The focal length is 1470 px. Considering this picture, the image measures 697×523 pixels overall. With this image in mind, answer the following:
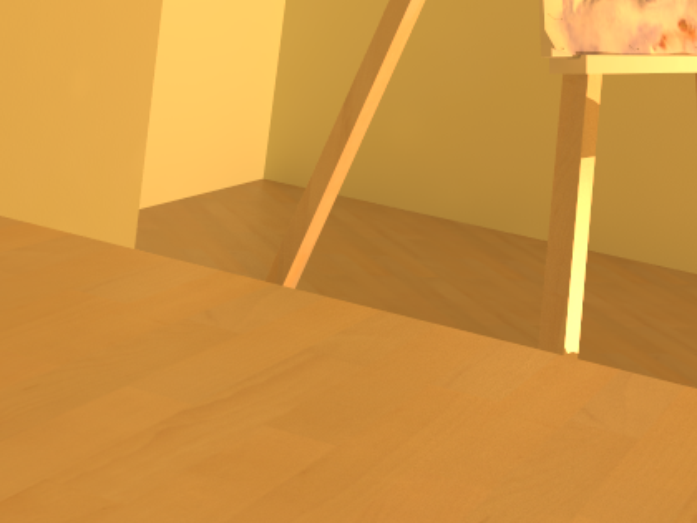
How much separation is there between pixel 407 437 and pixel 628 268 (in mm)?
3686

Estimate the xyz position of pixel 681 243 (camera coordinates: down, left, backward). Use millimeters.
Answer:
(-52, -970, -4262)

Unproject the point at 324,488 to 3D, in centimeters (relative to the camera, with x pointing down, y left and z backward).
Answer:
(8, 1, -55)

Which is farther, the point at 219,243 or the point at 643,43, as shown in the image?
the point at 219,243

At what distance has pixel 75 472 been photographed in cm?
54

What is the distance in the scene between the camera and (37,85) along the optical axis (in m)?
1.25

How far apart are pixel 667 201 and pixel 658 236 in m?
0.11

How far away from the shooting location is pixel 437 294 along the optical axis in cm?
367

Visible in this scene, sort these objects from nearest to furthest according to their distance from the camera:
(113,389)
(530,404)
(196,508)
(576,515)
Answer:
(196,508), (576,515), (113,389), (530,404)

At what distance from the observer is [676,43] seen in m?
2.56

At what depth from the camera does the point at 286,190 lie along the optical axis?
467cm

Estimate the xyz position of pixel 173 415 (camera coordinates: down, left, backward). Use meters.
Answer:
(0.06, 0.07, -0.61)

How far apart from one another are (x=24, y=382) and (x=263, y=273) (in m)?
3.03

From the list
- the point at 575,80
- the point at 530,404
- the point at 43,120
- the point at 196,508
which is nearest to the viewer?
the point at 196,508

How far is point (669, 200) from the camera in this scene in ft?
14.0

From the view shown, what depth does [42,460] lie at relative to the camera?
55cm

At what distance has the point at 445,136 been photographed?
451cm

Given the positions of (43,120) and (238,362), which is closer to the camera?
(238,362)

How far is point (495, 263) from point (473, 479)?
11.5 feet

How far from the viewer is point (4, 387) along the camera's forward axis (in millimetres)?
613

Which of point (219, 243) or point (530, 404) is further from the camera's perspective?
point (219, 243)

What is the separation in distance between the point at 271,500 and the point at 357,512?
0.03 metres

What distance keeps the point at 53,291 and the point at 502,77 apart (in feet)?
12.3
